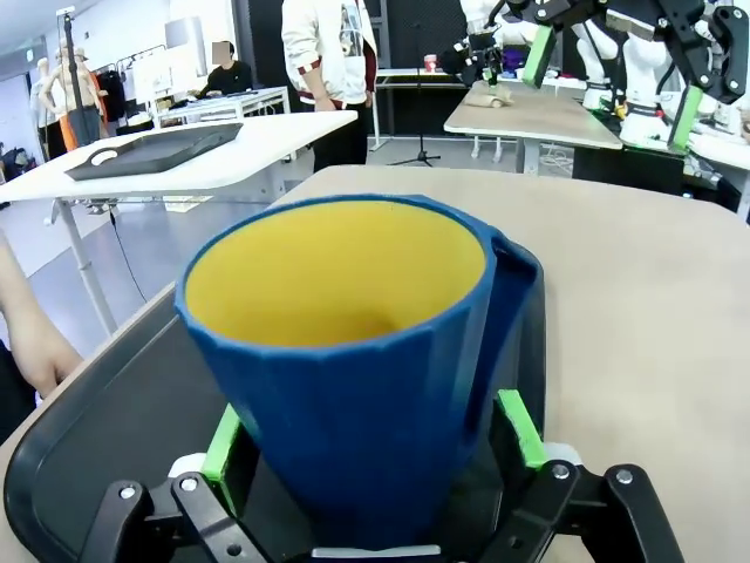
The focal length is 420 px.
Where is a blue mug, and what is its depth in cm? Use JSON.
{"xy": [350, 375], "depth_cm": 7.7}
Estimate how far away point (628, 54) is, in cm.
113.3
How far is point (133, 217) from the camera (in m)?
3.02
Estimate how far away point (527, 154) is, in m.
1.30
